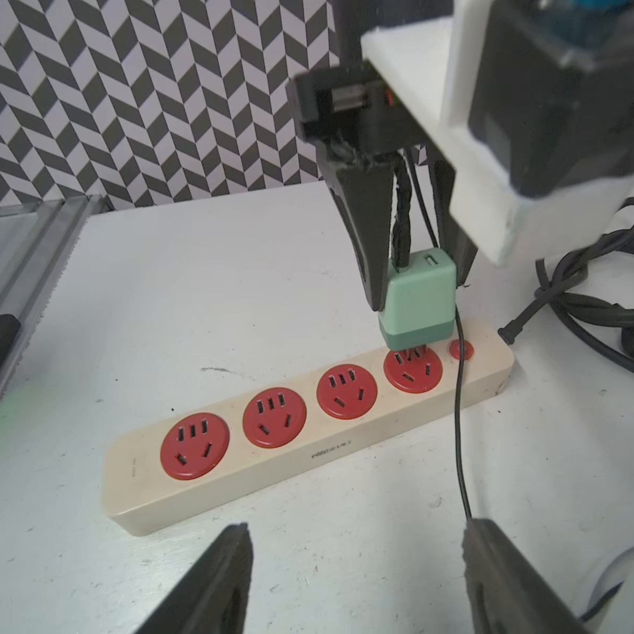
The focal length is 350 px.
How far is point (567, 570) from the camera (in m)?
0.173
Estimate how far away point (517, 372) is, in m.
0.251
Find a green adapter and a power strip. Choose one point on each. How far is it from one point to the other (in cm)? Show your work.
Green adapter: pixel (417, 315), depth ≈ 19.5 cm
Power strip: pixel (202, 445), depth ≈ 19.7 cm
Gap in the image plane ≈ 13.8 cm
Depth gap = 19.7 − 19.5 = 0.2 cm
Total distance = √(gap in the image plane² + depth gap²) = √(13.8² + 0.2²) = 13.8 cm
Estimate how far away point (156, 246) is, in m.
0.379
